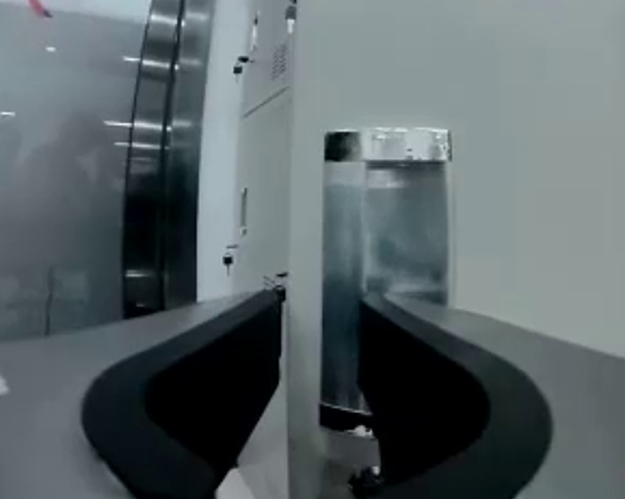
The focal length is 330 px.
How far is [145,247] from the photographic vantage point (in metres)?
0.86

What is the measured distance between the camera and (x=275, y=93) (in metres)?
0.57

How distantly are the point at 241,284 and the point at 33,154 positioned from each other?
679 mm

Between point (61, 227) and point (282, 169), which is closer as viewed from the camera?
point (282, 169)

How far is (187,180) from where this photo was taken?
763mm

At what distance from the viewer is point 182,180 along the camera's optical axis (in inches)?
29.95

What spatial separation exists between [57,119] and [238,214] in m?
0.60

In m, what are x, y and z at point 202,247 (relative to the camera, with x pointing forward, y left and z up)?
(0.794, 0.267, -0.002)

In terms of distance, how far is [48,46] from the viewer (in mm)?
670

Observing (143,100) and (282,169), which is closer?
(282,169)

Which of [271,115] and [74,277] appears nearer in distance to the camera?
[271,115]

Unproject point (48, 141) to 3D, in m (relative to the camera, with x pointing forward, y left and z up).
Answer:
(0.737, 0.737, 0.248)

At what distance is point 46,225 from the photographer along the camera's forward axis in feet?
2.55

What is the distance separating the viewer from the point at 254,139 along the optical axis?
674 mm

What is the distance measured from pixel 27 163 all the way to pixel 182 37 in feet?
1.84

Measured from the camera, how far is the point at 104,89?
76.4cm

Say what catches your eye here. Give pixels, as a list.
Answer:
- metal latch plate (383, 230)

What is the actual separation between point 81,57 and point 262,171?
68.1cm
